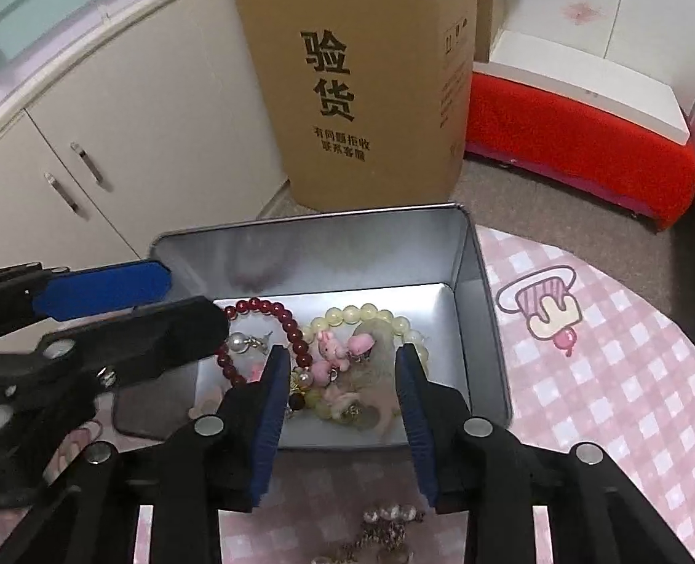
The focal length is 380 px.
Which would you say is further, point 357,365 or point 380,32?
point 380,32

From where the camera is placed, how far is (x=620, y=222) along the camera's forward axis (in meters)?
1.01

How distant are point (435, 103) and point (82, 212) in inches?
28.50

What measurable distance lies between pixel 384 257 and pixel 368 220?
0.095 ft

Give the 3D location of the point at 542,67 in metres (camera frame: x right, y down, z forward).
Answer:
(0.559, -0.599, 0.851)

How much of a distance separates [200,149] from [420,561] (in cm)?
86.6

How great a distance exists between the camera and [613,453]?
145 millimetres

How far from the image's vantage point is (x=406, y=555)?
140 mm

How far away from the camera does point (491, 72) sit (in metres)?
0.89

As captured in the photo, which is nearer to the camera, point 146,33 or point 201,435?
point 201,435

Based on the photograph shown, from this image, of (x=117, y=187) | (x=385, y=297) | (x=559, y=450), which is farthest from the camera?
(x=117, y=187)

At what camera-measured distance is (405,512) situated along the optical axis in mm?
150

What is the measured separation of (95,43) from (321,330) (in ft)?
2.13

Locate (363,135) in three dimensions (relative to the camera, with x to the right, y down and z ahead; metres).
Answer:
(0.038, -0.334, 0.825)

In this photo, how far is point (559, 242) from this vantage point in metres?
1.01

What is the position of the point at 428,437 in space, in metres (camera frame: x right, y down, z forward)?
(0.018, 0.036, 0.081)

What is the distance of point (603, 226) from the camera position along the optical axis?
1.01 m

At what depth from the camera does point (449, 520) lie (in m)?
0.15

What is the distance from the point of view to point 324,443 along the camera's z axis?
0.17 meters

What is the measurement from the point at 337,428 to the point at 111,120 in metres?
0.68

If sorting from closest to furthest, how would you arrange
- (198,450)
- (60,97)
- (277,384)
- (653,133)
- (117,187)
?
(198,450)
(277,384)
(60,97)
(117,187)
(653,133)

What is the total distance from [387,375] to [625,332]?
0.14m

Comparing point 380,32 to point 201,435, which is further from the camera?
point 380,32
